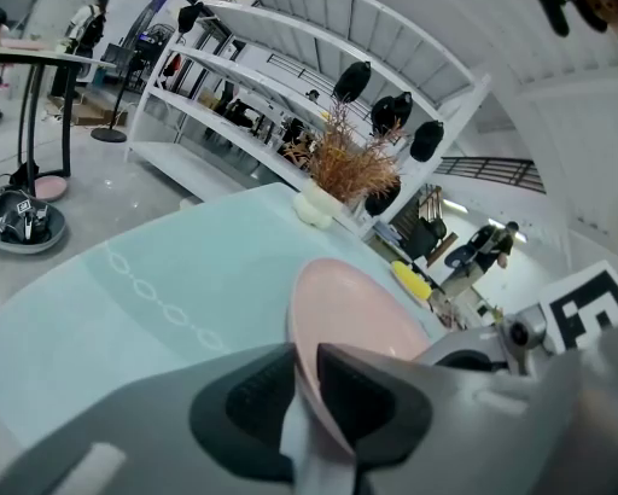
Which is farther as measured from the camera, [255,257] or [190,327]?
[255,257]

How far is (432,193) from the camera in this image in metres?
4.591

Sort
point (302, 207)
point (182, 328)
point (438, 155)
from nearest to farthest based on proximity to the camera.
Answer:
point (182, 328), point (302, 207), point (438, 155)

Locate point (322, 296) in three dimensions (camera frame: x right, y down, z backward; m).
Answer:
(0.016, 0.057, -0.207)

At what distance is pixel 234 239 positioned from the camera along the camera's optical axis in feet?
0.652

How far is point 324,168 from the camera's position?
339 millimetres

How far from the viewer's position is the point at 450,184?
4.258 m

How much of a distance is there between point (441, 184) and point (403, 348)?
608.8cm

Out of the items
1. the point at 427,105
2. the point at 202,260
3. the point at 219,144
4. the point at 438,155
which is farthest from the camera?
the point at 219,144

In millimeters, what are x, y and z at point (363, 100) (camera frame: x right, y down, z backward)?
(461, -1217, -1244)

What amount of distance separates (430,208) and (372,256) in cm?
510.5

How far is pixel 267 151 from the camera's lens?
3.806ft

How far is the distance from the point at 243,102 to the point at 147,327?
250.0 centimetres

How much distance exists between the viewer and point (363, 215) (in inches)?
48.71

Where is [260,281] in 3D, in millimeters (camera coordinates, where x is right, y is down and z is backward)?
(-49, 34, -176)

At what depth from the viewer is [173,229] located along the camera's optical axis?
0.483 ft

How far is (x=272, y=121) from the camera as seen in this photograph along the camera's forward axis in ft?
6.503

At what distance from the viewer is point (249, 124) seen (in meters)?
2.350

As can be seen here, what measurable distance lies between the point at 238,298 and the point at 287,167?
1.220 m

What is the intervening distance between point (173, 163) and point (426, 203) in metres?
5.562

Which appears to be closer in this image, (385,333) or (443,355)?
(443,355)

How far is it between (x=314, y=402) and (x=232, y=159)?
2135 millimetres

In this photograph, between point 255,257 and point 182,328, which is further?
point 255,257
